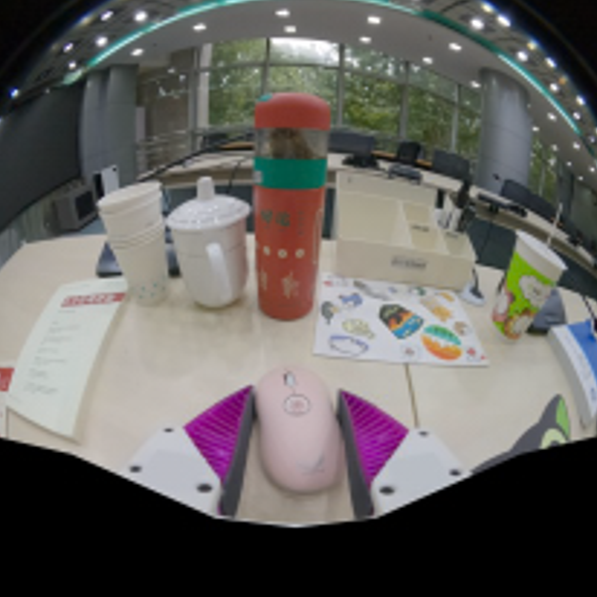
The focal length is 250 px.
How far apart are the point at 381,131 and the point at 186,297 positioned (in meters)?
5.31

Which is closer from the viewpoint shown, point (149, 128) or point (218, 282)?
point (218, 282)

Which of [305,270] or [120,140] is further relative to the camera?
[120,140]

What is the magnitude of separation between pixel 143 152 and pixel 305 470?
18.692ft

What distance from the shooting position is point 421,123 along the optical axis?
148.57 inches

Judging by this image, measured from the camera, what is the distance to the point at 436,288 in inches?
13.33

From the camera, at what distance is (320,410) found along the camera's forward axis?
142 millimetres

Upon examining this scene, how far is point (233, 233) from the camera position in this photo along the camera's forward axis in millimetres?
231

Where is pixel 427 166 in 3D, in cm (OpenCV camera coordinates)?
(168.3, -171.2, 265.6)

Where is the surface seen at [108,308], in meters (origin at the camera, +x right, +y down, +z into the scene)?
(-0.240, 0.013, 0.254)

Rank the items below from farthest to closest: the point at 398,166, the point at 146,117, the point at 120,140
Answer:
the point at 146,117, the point at 120,140, the point at 398,166

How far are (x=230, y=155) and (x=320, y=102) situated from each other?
1862 mm

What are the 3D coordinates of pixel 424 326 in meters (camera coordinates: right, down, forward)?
(0.150, 0.033, 0.274)

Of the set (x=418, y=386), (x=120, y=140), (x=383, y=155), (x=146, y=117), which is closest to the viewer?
(x=418, y=386)

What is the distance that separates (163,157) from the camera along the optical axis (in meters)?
4.08

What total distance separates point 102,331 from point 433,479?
31.6 cm

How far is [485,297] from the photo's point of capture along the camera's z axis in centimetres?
33.3

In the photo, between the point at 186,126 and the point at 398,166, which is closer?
the point at 398,166

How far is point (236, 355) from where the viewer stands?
0.766ft

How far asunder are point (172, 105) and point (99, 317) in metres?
5.44

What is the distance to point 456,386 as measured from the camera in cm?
20.5

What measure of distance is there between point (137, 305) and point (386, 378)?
0.30m

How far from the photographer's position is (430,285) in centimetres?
33.8
